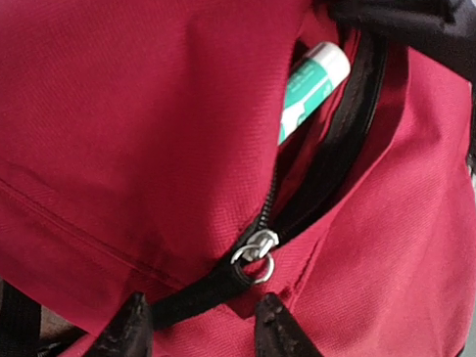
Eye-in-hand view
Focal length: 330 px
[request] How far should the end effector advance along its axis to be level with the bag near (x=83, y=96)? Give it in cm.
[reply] 3.0 cm forward.
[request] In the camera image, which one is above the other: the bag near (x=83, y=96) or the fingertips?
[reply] The bag near (x=83, y=96).
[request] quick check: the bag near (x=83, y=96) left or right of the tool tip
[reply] Left!
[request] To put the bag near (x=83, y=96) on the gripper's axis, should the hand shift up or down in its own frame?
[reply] Up.
